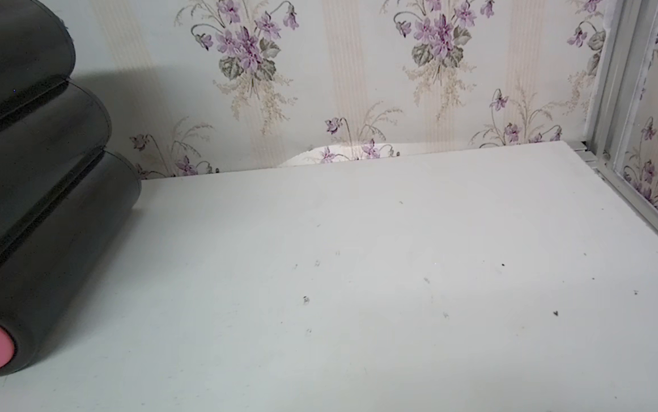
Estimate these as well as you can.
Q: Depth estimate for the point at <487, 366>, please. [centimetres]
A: It's about 21.5 centimetres away.
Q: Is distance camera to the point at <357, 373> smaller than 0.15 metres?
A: No.
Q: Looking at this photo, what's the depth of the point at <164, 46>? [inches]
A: Maybe 18.9 inches.
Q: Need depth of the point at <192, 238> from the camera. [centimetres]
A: Close to 38.8 centimetres.
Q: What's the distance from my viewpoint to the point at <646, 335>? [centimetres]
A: Its depth is about 20.5 centimetres.
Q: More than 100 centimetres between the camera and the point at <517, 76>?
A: No.
